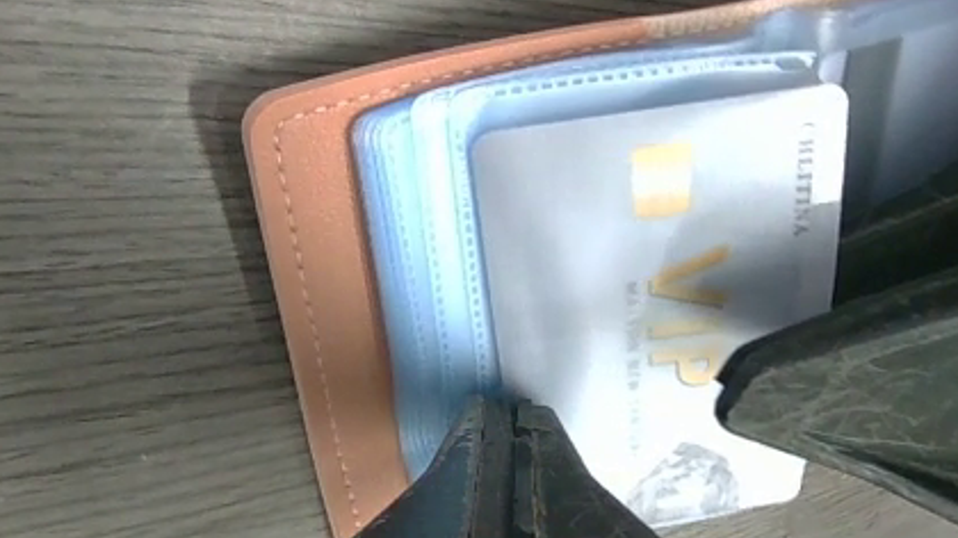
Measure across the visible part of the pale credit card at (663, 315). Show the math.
Real size ~ 5.5 cm
Edges: (497, 339), (831, 292)
Size in pixels = sqrt((831 - 497)**2 + (339 - 292)**2) = 337 px
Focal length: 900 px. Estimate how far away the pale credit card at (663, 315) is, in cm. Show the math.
Distance from the camera = focal length * real size / size in pixels = 900 * 5.5 / 337 = 14.7 cm
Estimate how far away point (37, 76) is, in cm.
9.9
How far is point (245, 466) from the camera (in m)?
0.133
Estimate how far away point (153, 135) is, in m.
0.109
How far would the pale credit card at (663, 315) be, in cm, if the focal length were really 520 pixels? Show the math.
Distance from the camera = focal length * real size / size in pixels = 520 * 5.5 / 337 = 8.5 cm
